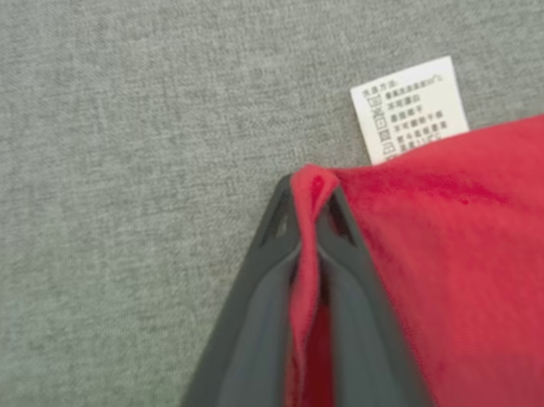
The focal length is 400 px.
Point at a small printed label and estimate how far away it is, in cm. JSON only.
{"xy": [409, 106], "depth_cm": 9.8}
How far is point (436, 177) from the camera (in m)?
0.094
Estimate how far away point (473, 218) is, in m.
0.092
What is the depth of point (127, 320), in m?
0.088
